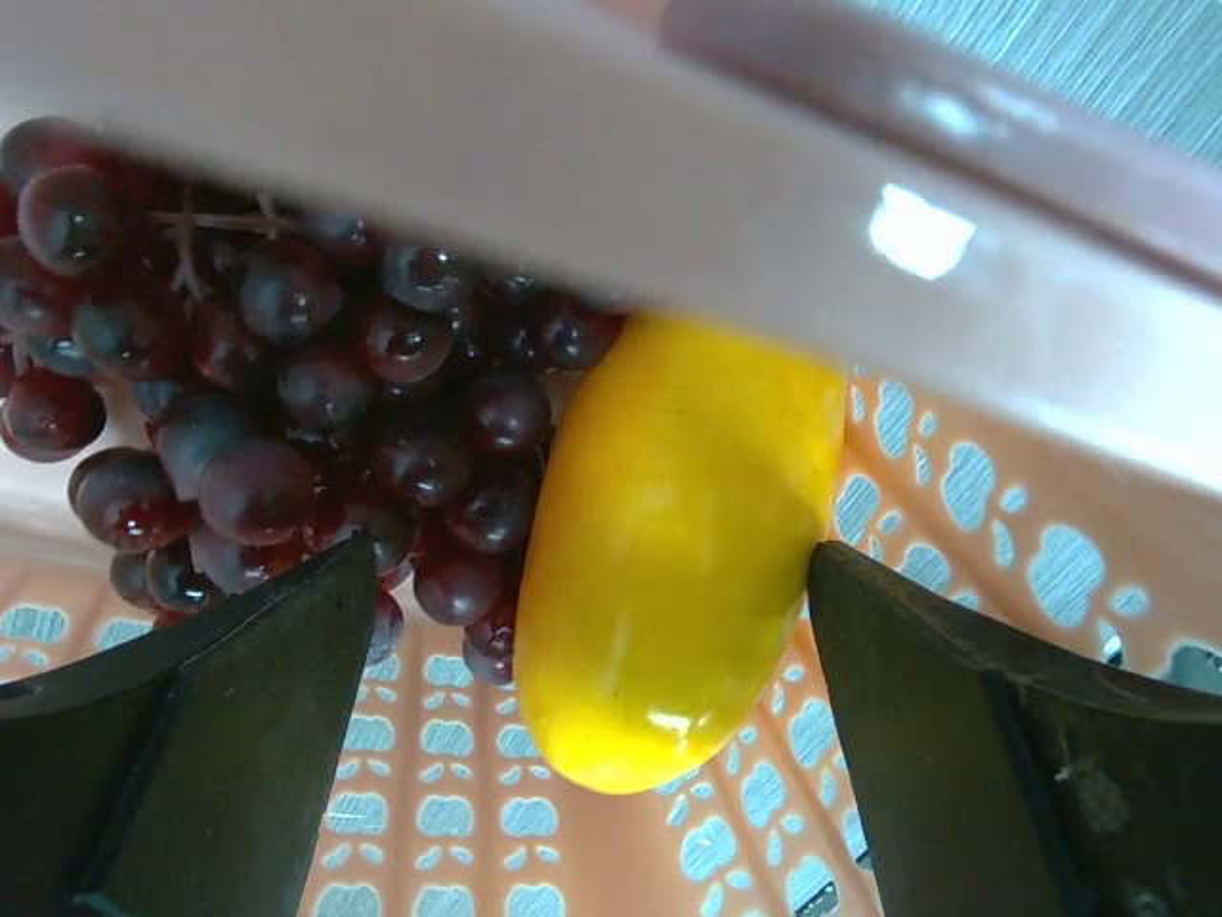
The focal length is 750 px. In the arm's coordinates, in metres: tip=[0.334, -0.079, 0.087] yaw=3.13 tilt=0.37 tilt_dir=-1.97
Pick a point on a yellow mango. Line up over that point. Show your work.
Yellow mango: at (684, 501)
Spot straight below the gripper: (589, 556)
Offset right in the picture ≈ 0.016 m
Offset up in the picture ≈ 0.018 m
Picture right, in the arm's axes = (cos(yaw), sin(yaw)) = (cos(3.13), sin(3.13)) = (-1.000, 0.012)
Picture up, in the arm's axes = (-sin(yaw), cos(yaw)) = (-0.012, -1.000)
Move = offset right × picture right + offset up × picture up = 0.016 × (-1.000, 0.012) + 0.018 × (-0.012, -1.000) = (-0.016, -0.018) m
Target = tip + move = (0.334, -0.079) + (-0.016, -0.018) = (0.318, -0.097) m
Length of the move = √((-0.016)² + (-0.018)²) = 0.024 m
Lined up before the move (within 0.02 m)? 0.024 ≥ 0.02, so no
